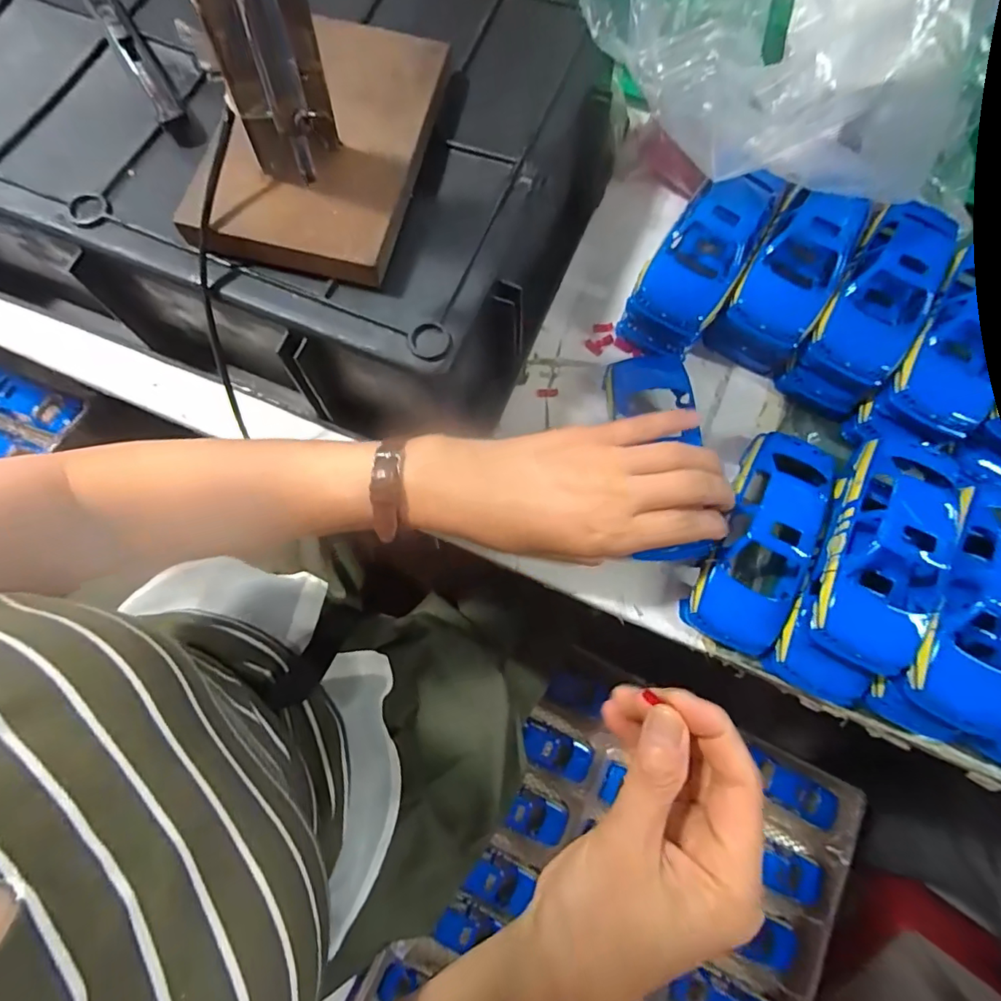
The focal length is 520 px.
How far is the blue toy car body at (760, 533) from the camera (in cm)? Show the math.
Edges: (807, 443), (720, 645)
Actual size ≈ 12.8 cm
Size in pixels = √((807 - 720)² + (645 - 443)²) = 220 px
Depth = focal length × actual size / size in pixels = 520 × 12.8 / 220 = 30.3 cm
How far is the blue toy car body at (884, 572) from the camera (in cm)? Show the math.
Edges: (917, 442), (859, 669)
Actual size ≈ 12.8 cm
Size in pixels = √((917 - 859)² + (669 - 442)²) = 234 px
Depth = focal length × actual size / size in pixels = 520 × 12.8 / 234 = 28.4 cm
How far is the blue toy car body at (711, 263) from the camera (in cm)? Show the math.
Edges: (760, 173), (641, 352)
Actual size ≈ 13.4 cm
Size in pixels = √((760 - 641)² + (352 - 173)²) = 215 px
Depth = focal length × actual size / size in pixels = 520 × 13.4 / 215 = 32.4 cm
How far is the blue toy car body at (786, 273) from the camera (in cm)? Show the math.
Edges: (845, 196), (737, 364)
Actual size ≈ 12.5 cm
Size in pixels = √((845 - 737)² + (364 - 196)²) = 200 px
Depth = focal length × actual size / size in pixels = 520 × 12.5 / 200 = 32.5 cm
